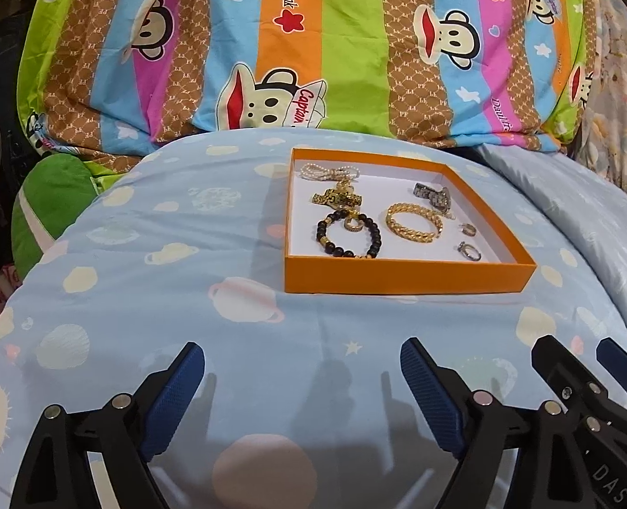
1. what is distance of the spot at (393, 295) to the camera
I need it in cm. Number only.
18.5
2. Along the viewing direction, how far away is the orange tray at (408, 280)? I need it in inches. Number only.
7.0
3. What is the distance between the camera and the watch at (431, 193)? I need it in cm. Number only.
30.5
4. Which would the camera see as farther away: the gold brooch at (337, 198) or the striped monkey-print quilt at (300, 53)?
striped monkey-print quilt
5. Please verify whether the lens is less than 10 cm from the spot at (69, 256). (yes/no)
no
